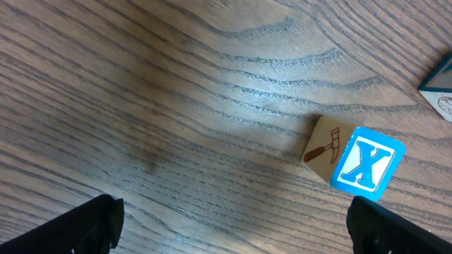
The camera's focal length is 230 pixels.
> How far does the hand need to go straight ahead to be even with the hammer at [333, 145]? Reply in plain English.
Along the gripper's pointing direction, the hammer at [333, 145] lies ahead of the fingertips by 2.5 cm.
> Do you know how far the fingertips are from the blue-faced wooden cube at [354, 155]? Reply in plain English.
Measured at the fingertips, my distance to the blue-faced wooden cube at [354, 155] is 6.4 cm.
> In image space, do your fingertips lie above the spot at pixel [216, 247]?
Yes.
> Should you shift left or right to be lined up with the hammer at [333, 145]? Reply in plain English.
Relative to my fingers, the hammer at [333, 145] is on my right.
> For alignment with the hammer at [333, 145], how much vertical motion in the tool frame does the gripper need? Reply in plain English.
In the tool frame, the hammer at [333, 145]'s up/down displacement from the approach line is 1.6 cm up.
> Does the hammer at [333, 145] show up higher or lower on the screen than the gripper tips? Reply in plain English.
The hammer at [333, 145] is higher in the picture.
